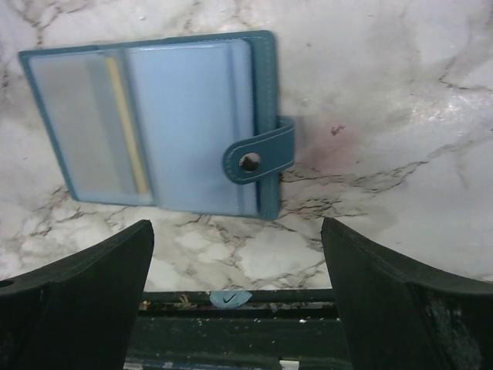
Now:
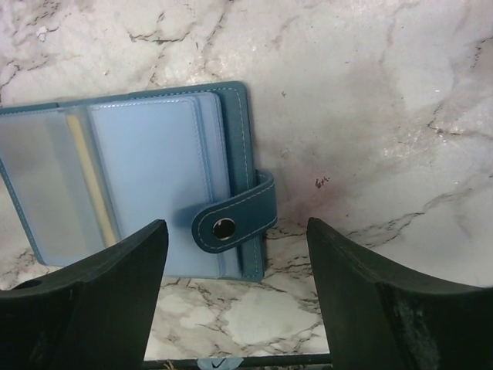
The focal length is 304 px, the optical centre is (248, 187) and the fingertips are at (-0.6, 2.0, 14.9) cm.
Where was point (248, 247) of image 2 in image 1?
[266, 188]
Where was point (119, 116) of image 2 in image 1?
[156, 59]
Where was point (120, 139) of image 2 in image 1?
[155, 81]
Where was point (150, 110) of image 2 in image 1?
[185, 55]
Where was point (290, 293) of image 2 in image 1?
[300, 233]
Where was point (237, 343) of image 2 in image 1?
[248, 277]
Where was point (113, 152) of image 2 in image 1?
[147, 94]
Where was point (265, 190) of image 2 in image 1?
[285, 132]
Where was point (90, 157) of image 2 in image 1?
[125, 98]
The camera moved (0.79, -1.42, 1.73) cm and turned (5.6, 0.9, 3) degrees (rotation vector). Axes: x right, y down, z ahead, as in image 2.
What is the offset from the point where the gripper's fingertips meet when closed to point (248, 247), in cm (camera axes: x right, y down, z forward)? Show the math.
Match in image 1: (266, 188)
Lens distortion: small
Without the rotation = (266, 188) rotated by (-5.6, -0.9, -3) degrees = (262, 217)
Disparity in y = 217 − 247 = -30 px
Pixels from centre = 217 − 187 = 30 px
Depth = (focal length × move down − pixels from centre × move ahead) / disparity = (304 × (-1.42) − 30 × 1.73) / (-30) = (-431.68 − 51.9) / (-30) = -483.58 / (-30) = 16.1 cm
Right of the camera = (x − centre x) × depth / focal length = (248 − 248) × 16.1 / 304 = 0.0 cm
Down from the camera = (y − centre y) × depth / focal length = (247 − 187) × 16.1 / 304 = 3.2 cm
From the fingertips = (right, down, depth) − fingertips = (0.0, 3.2, 16.1) − (-0.6, 2.0, 14.9) = (0.6, 1.2, 1.2) cm
Would the fingertips close on that exact spot? maybe
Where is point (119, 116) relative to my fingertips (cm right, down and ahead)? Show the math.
Match in image 1: (156, 59)
Lens distortion: small
Without the rotation = (156, 59) rotated by (-5.6, -0.9, -3) degrees = (148, 97)
Disparity in x = 148 − 119 = 29 px
Pixels from centre = 148 − 248 = -100 px
Depth = (focal length × move right − pixels from centre × move ahead) / disparity = (304 × 0.79 − (-100) × 1.73) / 29 = (240.16 − (-173)) / 29 = 413.16 / 29 = 14.2 cm
Right of the camera = (x − centre x) × depth / focal length = (119 − 248) × 14.2 / 304 = -6.0 cm
Down from the camera = (y − centre y) × depth / focal length = (116 − 187) × 14.2 / 304 = -3.3 cm
From the fingertips = (right, down, depth) − fingertips = (-6.0, -3.3, 14.2) − (-0.6, 2.0, 14.9) = (-5.4, -5.3, -0.7) cm
Would the fingertips close on that exact spot? no
